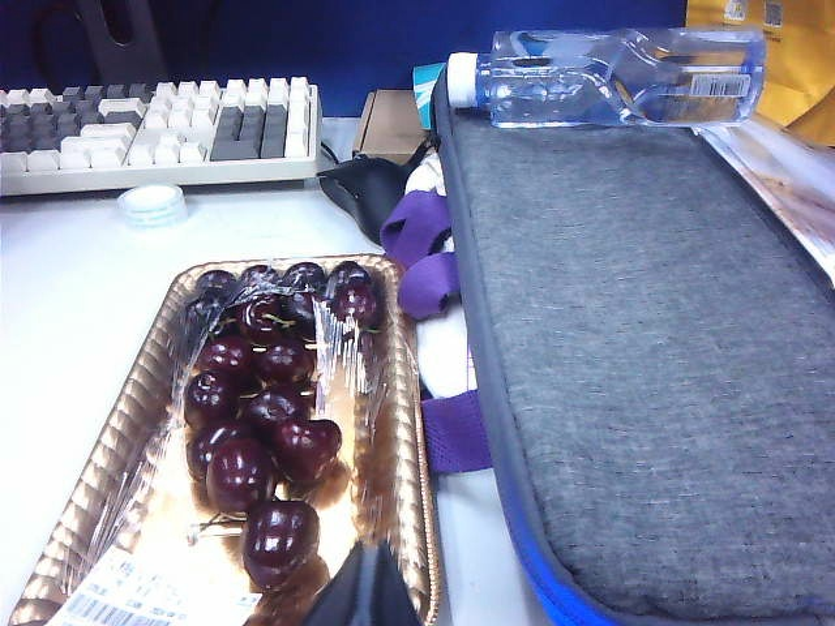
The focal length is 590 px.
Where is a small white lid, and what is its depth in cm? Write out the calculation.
Location: (462, 61)
Edges: (460, 107), (462, 53)
Size in pixels = sqrt((462 - 460)^2 + (107 - 53)^2) = 54 px
Real size: about 3.6 cm
Distance from the camera = focal length * real size / size in pixels = 590 * 3.6 / 54 = 39.3 cm
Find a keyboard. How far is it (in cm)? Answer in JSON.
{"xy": [94, 137], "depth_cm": 48.7}
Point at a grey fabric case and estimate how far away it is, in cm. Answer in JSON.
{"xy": [650, 318], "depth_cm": 23.3}
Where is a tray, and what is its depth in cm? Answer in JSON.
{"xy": [384, 501], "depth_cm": 23.3}
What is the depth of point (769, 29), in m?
0.50
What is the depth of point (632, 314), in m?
0.24
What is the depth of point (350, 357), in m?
0.31
